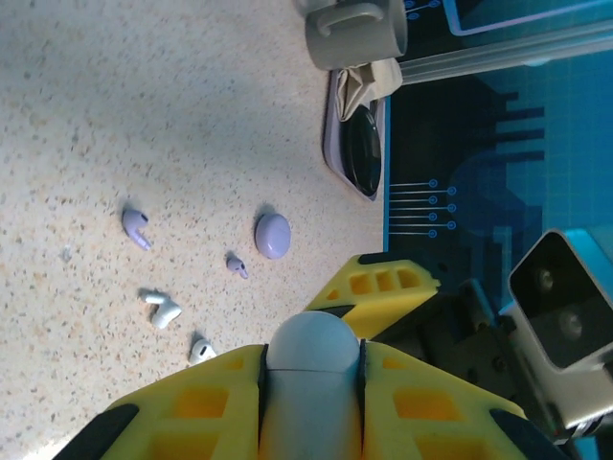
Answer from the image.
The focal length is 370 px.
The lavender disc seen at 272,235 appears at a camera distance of 0.386m.
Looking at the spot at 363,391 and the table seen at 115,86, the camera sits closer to the spot at 363,391.
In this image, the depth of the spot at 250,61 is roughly 0.383m.
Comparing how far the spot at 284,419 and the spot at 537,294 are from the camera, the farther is the spot at 537,294.
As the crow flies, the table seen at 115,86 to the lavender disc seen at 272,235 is 0.194m.
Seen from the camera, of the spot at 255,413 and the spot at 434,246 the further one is the spot at 434,246.
